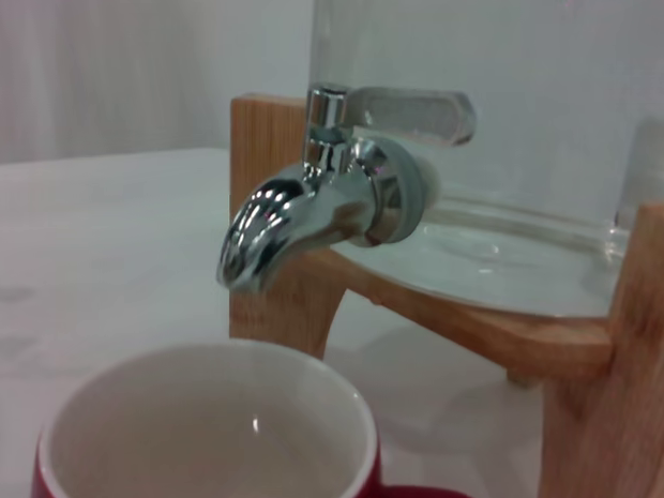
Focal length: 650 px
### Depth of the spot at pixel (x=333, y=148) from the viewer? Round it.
18 centimeters

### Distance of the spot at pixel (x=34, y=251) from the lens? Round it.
44 centimeters

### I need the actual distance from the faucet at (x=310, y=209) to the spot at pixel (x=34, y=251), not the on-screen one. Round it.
33 centimeters

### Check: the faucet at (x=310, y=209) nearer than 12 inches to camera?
Yep

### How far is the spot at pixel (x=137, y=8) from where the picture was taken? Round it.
81 centimeters

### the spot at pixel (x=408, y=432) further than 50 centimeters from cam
Nope

